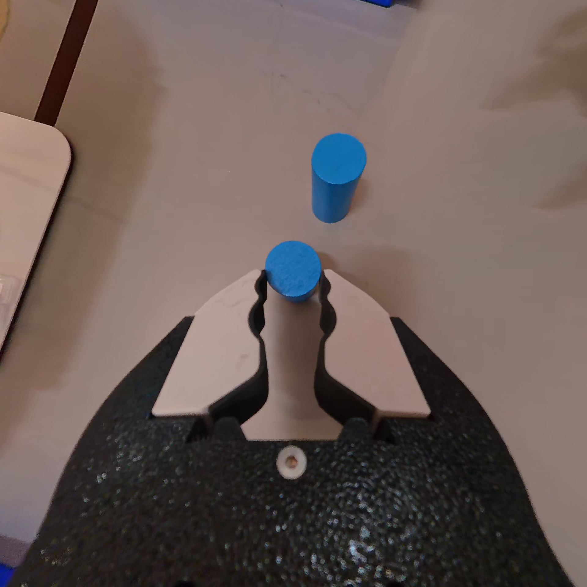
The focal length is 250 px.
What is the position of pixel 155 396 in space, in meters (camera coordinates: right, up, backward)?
(-0.036, -0.027, -0.065)

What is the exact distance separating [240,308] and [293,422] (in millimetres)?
128

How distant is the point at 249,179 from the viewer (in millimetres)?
200

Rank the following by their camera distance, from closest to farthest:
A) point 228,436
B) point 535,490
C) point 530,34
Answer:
1. point 228,436
2. point 535,490
3. point 530,34

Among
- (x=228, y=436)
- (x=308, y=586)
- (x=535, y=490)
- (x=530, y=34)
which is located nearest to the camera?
(x=308, y=586)

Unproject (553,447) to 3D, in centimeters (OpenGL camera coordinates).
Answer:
(18.1, -10.7, -17.1)

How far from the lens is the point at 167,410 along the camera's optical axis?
2.44 inches

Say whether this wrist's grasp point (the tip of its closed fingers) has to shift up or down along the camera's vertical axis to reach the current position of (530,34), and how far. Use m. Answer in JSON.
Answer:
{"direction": "up", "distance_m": 0.191}

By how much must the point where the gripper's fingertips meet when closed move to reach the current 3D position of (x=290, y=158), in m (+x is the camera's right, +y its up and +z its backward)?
(-0.002, 0.098, -0.055)

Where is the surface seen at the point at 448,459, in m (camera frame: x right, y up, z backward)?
(0.033, -0.036, -0.053)

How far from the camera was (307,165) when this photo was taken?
0.647 ft

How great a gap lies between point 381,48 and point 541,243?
197 mm

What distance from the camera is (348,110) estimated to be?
198 mm

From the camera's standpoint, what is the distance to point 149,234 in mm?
202

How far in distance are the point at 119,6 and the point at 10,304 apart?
0.894ft

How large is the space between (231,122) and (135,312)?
0.175 m

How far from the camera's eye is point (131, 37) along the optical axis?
21.4cm

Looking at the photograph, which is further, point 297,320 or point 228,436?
point 297,320

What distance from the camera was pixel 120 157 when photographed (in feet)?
0.682

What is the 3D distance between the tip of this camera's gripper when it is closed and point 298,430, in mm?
120

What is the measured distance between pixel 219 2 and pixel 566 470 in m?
0.451

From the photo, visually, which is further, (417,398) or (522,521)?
(417,398)

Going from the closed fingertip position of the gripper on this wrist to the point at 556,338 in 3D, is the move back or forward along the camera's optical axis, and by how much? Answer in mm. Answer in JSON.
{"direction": "forward", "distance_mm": 33}

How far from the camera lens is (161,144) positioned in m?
0.206

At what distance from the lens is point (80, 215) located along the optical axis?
20.7cm

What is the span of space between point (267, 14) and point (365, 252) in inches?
8.59

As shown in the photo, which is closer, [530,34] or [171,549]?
[171,549]
